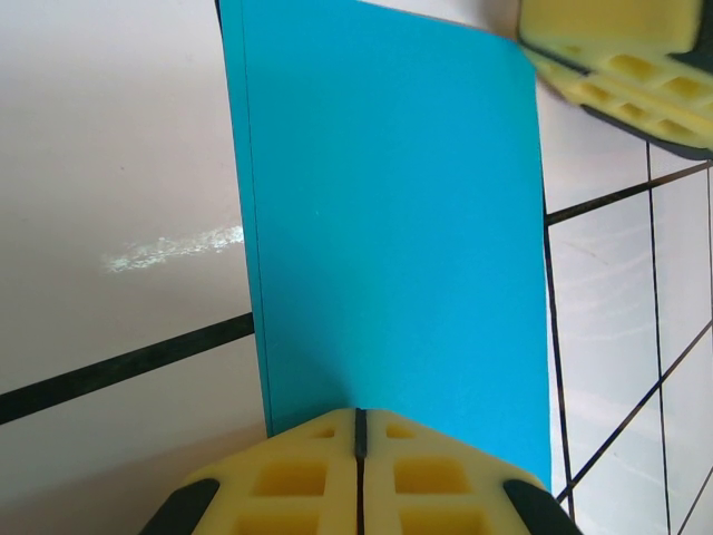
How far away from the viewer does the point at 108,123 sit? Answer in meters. 0.065 meters.
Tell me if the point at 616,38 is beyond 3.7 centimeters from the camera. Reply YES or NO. YES.
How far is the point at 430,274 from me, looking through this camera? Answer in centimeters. 11.1 centimeters.
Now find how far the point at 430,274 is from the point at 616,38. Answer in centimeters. 6.4 centimeters.
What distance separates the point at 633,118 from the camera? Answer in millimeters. 125 millimeters.
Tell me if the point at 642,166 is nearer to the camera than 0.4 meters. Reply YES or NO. YES.
